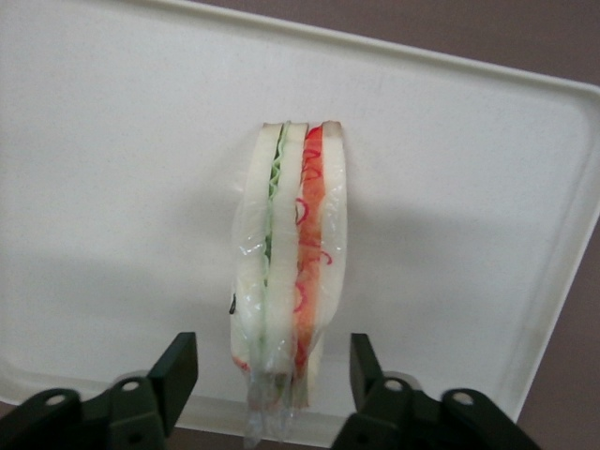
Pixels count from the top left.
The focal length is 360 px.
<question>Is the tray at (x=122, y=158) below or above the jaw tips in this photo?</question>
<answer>Above</answer>
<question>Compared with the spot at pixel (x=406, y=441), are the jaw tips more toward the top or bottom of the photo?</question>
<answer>Top</answer>
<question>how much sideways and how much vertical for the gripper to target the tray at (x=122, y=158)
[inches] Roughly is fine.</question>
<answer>Left 4 inches, up 3 inches</answer>
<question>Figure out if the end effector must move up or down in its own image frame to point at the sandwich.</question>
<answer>Up</answer>
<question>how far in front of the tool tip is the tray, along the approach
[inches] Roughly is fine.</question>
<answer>3 inches</answer>
